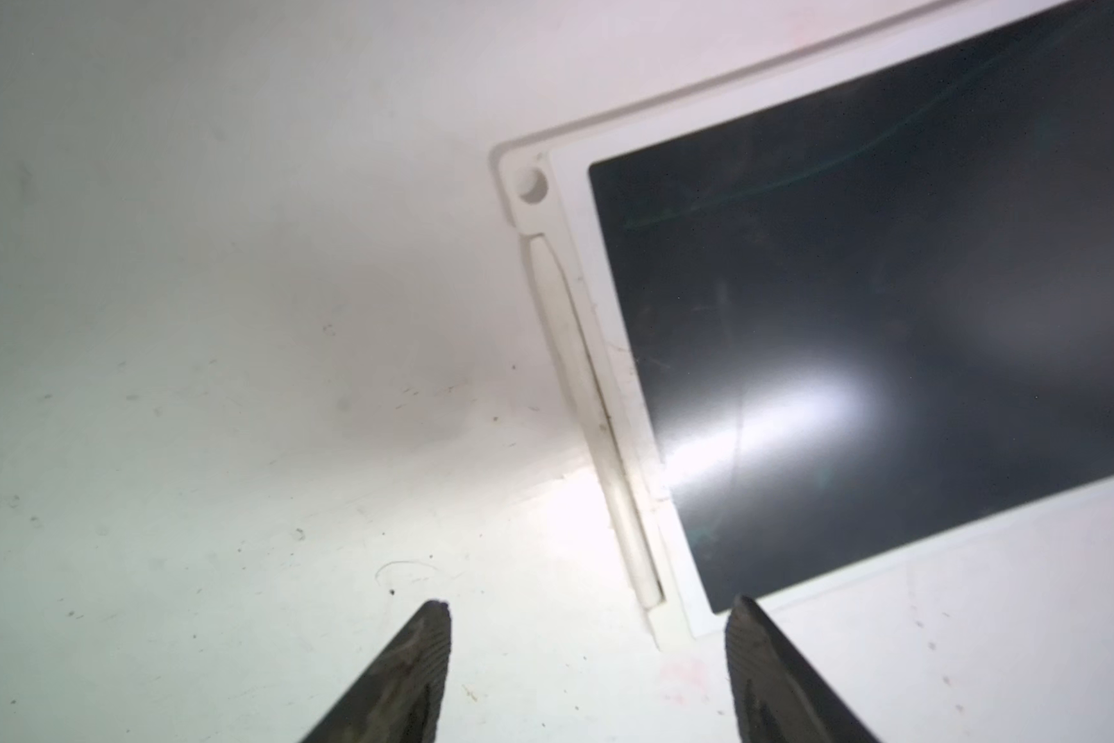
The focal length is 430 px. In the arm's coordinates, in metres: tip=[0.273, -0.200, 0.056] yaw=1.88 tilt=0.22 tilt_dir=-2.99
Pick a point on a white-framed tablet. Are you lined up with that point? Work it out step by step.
White-framed tablet: at (544, 165)
Spot straight below the gripper: (586, 502)
Gap right in the image ≈ -0.011 m
Gap up in the image ≈ 0.095 m
Image right, in the arm's axes = (cos(yaw), sin(yaw)) = (cos(1.88), sin(1.88)) = (-0.304, 0.953)
Image up, in the arm's axes = (-sin(yaw), cos(yaw)) = (-0.953, -0.304)
Move = gap right × image right + gap up × image up = -0.011 × (-0.304, 0.953) + 0.095 × (-0.953, -0.304) = (-0.087, -0.039) m
Target = tip + move = (0.273, -0.200) + (-0.087, -0.039) = (0.186, -0.239) m
Length of the move = √((-0.087)² + (-0.039)²) = 0.095 m
Lined up (within 0.02 m)? 0.095 ≥ 0.02, so no
